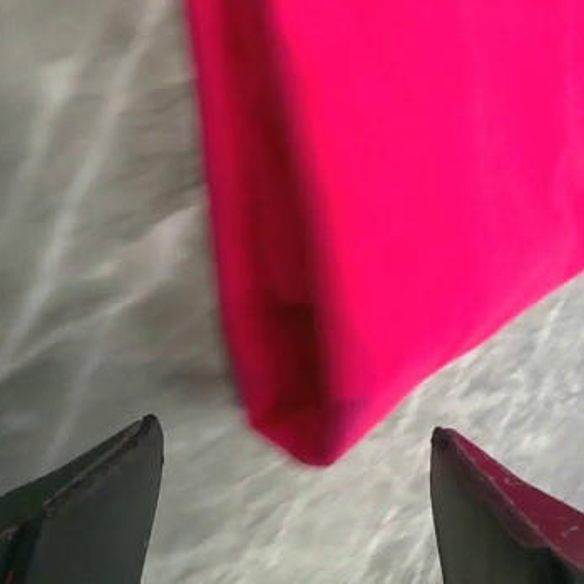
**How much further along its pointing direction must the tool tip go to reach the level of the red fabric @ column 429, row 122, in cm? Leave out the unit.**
7.9

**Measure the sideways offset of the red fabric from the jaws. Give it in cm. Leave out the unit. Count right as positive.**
+3.4

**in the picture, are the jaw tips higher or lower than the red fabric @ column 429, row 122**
lower

